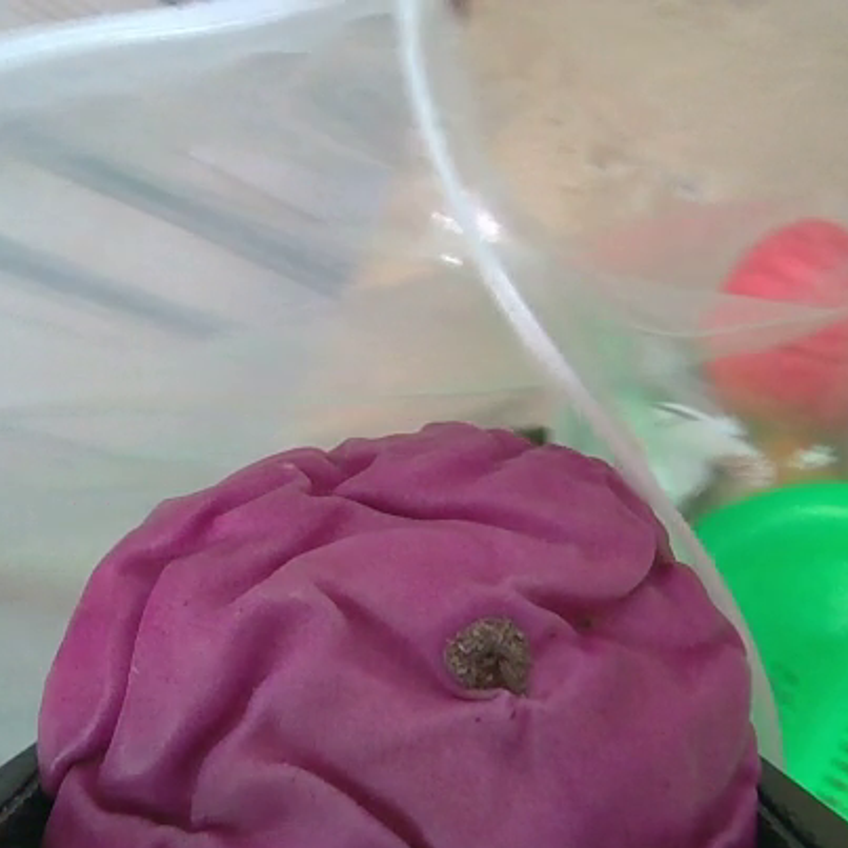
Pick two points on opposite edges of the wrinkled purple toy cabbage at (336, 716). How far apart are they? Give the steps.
Actual span ≈ 6.8 cm
Edges: (41, 716), (748, 716)
Span in pixels = 748 - 41 = 707 px
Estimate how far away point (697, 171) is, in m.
0.380
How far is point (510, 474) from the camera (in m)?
0.086
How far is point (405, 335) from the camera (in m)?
0.512
